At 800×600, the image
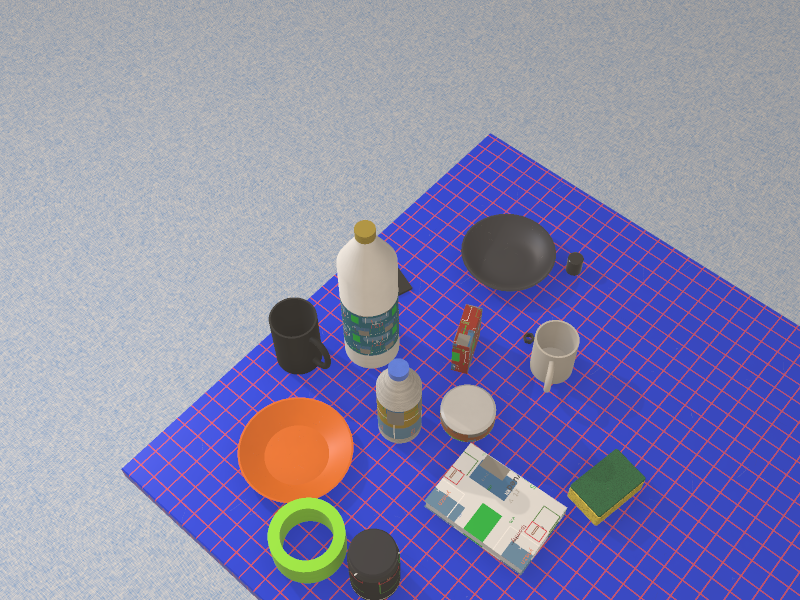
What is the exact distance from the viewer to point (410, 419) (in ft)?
5.048

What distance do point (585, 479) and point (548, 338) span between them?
0.246m

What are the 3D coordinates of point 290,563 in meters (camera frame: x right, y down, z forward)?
(-0.151, 0.364, 1.446)

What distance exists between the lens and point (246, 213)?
2.866 metres

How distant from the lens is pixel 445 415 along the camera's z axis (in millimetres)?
1583

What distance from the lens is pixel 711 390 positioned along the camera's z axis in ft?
5.385

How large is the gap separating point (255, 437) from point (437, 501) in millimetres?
294

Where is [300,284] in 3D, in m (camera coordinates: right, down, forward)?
(-0.260, -0.041, 2.736)

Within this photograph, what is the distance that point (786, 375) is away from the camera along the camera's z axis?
5.429ft

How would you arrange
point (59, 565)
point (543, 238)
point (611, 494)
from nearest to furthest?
1. point (611, 494)
2. point (543, 238)
3. point (59, 565)

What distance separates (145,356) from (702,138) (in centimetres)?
166.4

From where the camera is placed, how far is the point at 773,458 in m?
1.577

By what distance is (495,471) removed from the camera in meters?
1.547

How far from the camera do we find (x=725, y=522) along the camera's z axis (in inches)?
59.95

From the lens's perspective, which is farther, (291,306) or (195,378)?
(195,378)

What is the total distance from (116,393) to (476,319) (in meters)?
1.262

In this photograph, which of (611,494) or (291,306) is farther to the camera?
(291,306)
